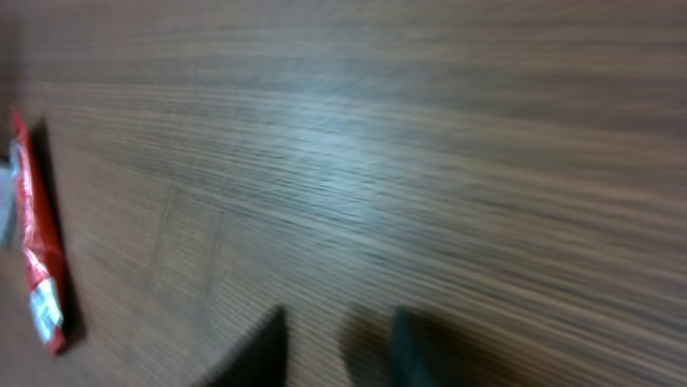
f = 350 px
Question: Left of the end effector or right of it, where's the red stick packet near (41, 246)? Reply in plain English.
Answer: For alignment with the red stick packet near (41, 246), the direction of travel is left.

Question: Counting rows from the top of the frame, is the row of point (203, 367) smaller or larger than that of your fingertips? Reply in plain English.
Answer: The row number is larger for point (203, 367).

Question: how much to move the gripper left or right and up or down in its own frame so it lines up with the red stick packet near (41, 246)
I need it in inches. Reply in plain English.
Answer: To center the red stick packet near (41, 246) on the tool axis, the gripper moves 6.4 in to the left and 1.3 in down.

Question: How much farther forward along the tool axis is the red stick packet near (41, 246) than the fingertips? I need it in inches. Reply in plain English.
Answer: The approach-axis offset between the TCP and the red stick packet near (41, 246) is 3.3 in.

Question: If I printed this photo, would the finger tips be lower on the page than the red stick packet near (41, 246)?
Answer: Yes.

